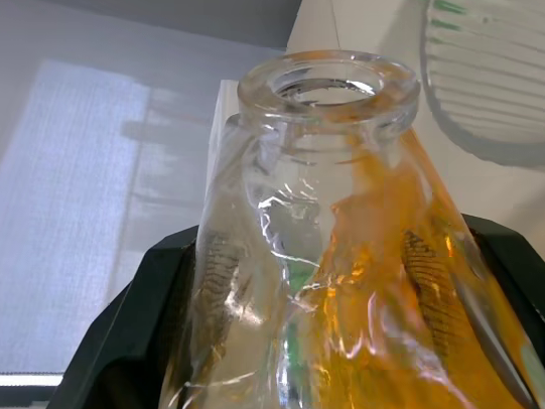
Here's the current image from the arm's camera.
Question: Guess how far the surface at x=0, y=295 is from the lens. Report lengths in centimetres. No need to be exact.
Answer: About 63 centimetres.

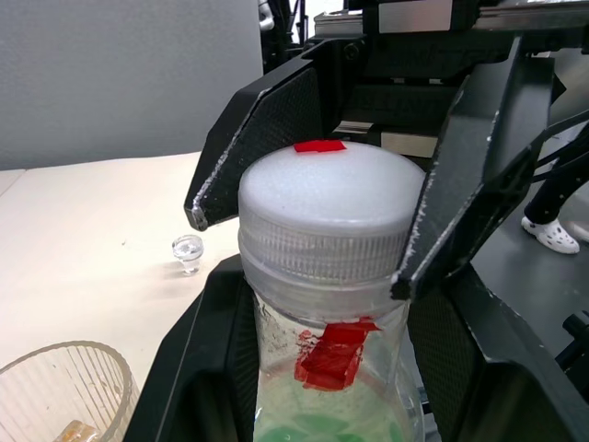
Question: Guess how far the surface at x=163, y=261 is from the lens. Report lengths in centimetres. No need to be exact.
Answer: About 36 centimetres.

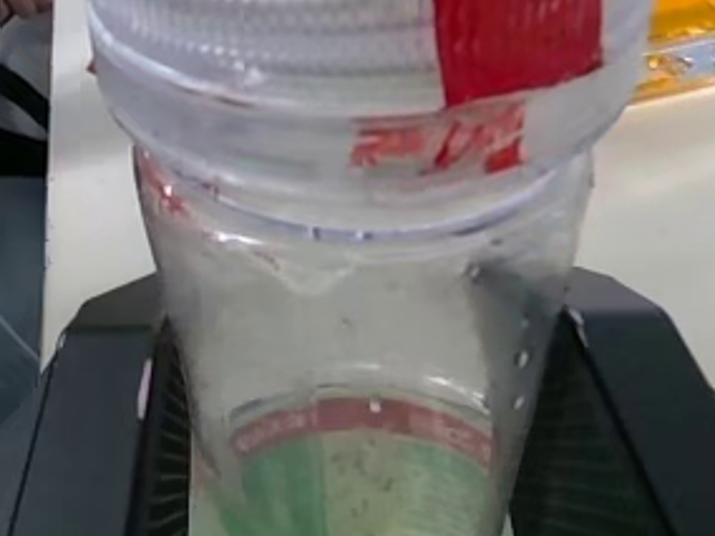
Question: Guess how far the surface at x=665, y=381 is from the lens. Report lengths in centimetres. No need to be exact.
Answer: About 7 centimetres.

